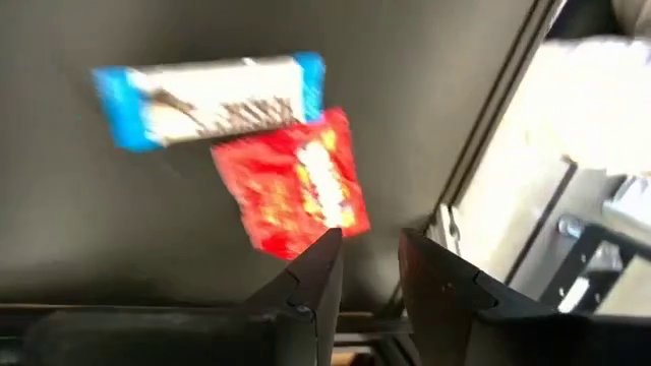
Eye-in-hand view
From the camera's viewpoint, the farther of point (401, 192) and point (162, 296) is point (401, 192).
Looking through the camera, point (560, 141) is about 11.8 inches away.
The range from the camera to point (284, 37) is 6.5 inches.
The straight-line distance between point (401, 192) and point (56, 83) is 7.9 inches.
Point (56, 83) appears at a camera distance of 5.3 inches.
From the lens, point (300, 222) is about 7.9 inches away.
